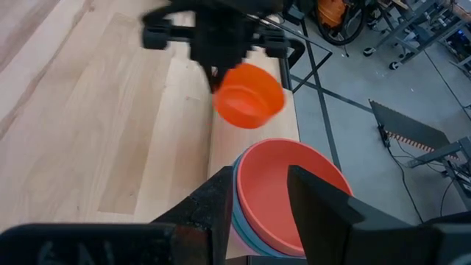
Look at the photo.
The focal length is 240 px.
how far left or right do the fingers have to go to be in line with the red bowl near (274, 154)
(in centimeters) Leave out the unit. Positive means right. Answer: +4
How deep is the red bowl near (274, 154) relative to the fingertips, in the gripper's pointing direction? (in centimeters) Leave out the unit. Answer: 20
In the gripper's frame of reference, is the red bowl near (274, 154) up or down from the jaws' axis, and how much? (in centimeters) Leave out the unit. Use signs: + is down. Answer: +9
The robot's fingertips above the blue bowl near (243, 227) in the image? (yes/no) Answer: yes
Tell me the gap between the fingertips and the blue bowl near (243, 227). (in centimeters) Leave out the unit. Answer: 17
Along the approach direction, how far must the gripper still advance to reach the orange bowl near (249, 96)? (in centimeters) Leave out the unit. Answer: 32
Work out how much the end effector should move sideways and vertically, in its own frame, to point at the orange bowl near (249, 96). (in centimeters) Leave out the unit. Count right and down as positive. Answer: [+1, +3]
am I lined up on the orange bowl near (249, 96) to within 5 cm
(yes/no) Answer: yes
